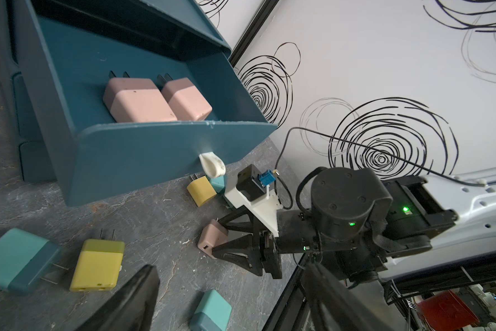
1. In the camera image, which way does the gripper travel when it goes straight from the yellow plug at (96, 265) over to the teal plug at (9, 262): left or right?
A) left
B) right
A) left
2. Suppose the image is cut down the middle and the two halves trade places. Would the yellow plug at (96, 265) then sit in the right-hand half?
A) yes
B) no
A) yes
